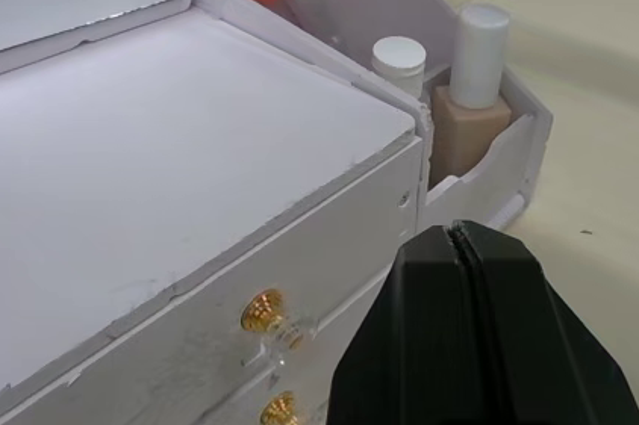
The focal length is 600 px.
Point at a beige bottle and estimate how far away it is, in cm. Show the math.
Pixel: (470, 114)
Opposite edges: (432, 95), (500, 96)
Size in pixels = √((500 - 432)² + (96 - 95)²) = 68 px
Physical size ≈ 3.4 cm
Depth = focal length · physical size / size in pixels = 600 · 3.4 / 68 = 30.0 cm
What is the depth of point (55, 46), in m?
0.21
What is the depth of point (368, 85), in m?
0.21
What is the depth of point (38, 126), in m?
0.19
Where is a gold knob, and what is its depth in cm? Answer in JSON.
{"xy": [262, 315], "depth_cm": 16.9}
